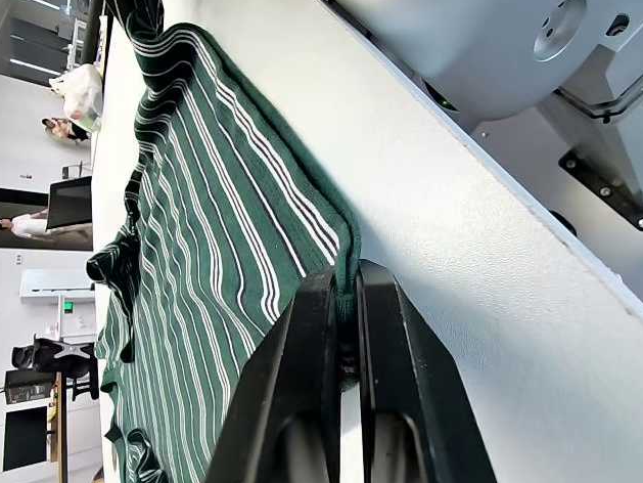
the surface at (349,59) distance from viewpoint (mm) = 128
which nearer the surface at (384,286) or the surface at (265,176) = surface at (384,286)
the surface at (151,57) camera distance (mm) = 233
depth of the surface at (167,83) (mm) = 249
the surface at (551,342) distance from viewpoint (mm) = 72
depth of the surface at (426,335) (mm) = 64
